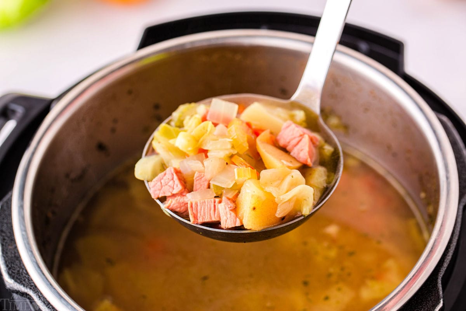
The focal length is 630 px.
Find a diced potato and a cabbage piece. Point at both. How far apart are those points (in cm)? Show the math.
Diced potato: pixel (256, 206), depth ~ 27.6 cm
Cabbage piece: pixel (280, 180), depth ~ 28.4 cm
Difference in the image plane ~ 1.6 cm
Depth difference = 28.4 - 27.6 = 0.8 cm
Total distance = sqrt(difference in the image plane**2 + depth difference**2) = sqrt(1.6**2 + 0.8**2) = 1.8 cm
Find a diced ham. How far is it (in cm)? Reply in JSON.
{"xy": [298, 142], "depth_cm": 29.9}
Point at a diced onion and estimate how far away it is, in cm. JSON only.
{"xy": [221, 111], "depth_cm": 31.4}
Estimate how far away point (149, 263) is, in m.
0.35
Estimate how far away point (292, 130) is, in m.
0.30
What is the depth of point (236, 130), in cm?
29.5
